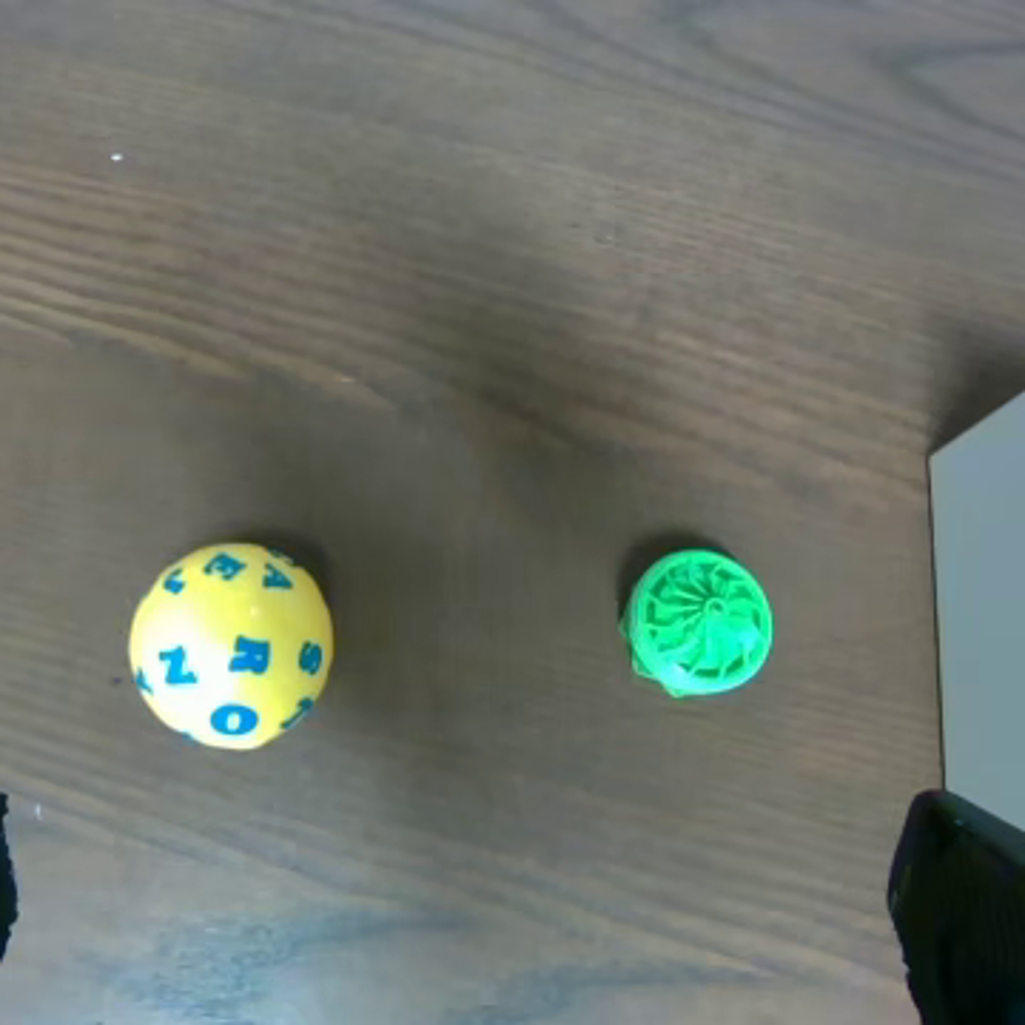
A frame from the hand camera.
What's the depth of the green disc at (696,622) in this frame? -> Estimated at 32.5cm.
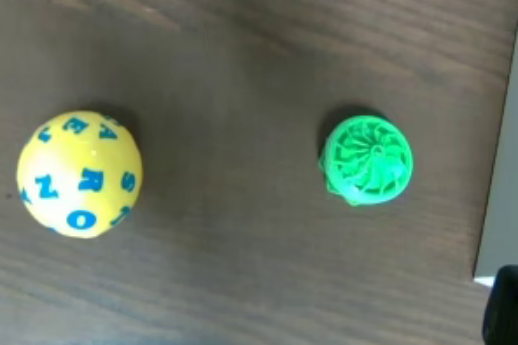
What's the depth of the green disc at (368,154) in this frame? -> Estimated at 32.7cm.
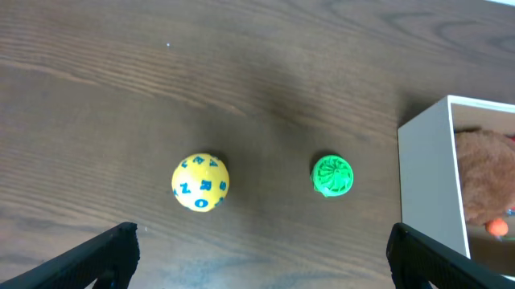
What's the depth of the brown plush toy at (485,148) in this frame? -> Estimated at 29.9cm.
